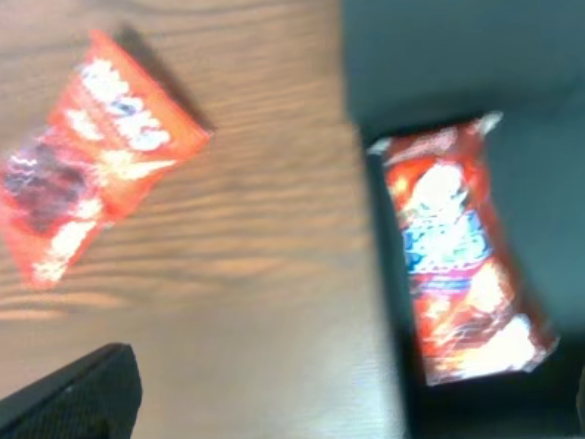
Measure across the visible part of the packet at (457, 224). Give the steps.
Real span ≈ 13.8 cm
Edge pixels: (434, 131), (494, 372)
Apparent span = √((494 − 434)² + (372 − 131)²) = 248 px
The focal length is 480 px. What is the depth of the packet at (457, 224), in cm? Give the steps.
Distance = focal length × real span / apparent span = 480 × 13.8 / 248 = 26.7 cm
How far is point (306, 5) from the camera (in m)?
0.36
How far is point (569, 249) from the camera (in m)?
0.31
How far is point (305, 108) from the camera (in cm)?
35.0
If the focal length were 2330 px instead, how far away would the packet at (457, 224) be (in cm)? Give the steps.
Distance = focal length × real span / apparent span = 2330 × 13.8 / 248 = 129.7 cm
